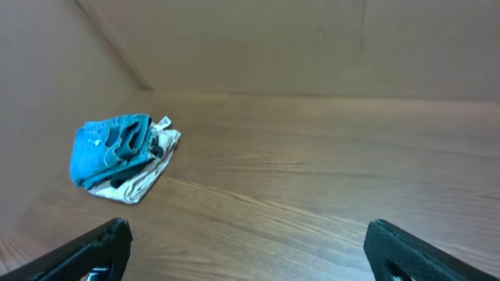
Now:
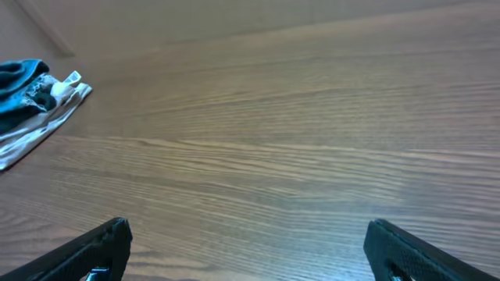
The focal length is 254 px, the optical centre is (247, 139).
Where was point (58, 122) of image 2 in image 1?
[164, 164]
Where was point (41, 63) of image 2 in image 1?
[149, 118]
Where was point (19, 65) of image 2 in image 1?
[137, 122]
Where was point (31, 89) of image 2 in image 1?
[149, 143]
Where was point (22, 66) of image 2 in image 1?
[139, 123]
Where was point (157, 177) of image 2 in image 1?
[250, 228]
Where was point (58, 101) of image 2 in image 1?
[165, 150]
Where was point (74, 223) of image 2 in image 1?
[201, 253]
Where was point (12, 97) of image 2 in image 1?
[141, 152]
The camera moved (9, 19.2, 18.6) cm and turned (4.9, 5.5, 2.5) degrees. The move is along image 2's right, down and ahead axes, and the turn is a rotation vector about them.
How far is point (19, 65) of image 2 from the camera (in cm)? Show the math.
In image 1: (137, 122)
Lens distortion: small
Corrected for the turn = (137, 122) rotated by (-4.9, -5.5, -2.5) degrees = (107, 149)
Shift in x = 107 − 19 = 88 px
Pixels from centre = 107 − 247 = -140 px
Depth = (focal length × move right − pixels from centre × move ahead) / shift = (254 × 9 − (-140) × 18.6) / 88 = (2286 − (-2604)) / 88 = 4890 / 88 = 55.6 cm
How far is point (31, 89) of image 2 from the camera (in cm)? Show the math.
In image 1: (149, 143)
Lens distortion: small
Corrected for the turn = (149, 143) rotated by (-4.9, -5.5, -2.5) degrees = (120, 171)
Shift in x = 120 − 31 = 89 px
Pixels from centre = 120 − 247 = -127 px
Depth = (focal length × move right − pixels from centre × move ahead) / shift = (254 × 9 − (-127) × 18.6) / 89 = (2286 − (-2362.2)) / 89 = 4648.2 / 89 = 52.2 cm
